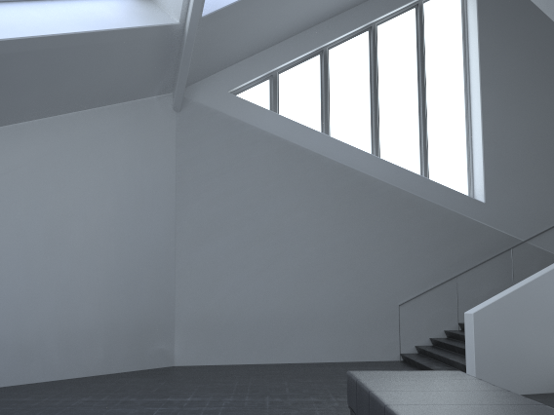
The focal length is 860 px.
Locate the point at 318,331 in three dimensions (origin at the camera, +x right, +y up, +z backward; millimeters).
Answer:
(926, -2796, -19656)

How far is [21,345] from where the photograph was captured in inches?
590

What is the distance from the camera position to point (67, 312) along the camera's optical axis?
52.4 ft

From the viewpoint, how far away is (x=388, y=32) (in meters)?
21.6

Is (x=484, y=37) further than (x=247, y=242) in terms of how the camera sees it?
Yes

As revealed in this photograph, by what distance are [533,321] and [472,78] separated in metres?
9.44

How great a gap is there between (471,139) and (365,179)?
11.0 feet

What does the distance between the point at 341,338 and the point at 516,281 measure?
15.4ft

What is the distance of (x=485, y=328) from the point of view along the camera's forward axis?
44.3ft

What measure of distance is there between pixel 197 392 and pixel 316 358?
609 cm

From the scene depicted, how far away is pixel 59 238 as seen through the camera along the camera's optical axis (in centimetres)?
1590

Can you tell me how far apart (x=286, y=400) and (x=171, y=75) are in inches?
330

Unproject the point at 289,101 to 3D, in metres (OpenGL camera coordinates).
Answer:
(0.29, 2.53, -20.62)

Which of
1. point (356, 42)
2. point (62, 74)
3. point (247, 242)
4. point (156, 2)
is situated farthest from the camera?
point (356, 42)

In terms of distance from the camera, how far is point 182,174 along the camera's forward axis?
19.1 metres

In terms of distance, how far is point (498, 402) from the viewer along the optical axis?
26.9 feet

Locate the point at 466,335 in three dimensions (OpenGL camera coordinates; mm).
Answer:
(2914, -1969, -13534)

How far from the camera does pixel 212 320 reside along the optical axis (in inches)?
747

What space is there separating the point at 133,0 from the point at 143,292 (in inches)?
235

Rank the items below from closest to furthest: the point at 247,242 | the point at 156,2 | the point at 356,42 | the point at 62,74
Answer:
the point at 62,74, the point at 156,2, the point at 247,242, the point at 356,42

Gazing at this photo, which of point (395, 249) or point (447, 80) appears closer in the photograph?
point (395, 249)

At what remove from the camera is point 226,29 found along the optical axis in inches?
727
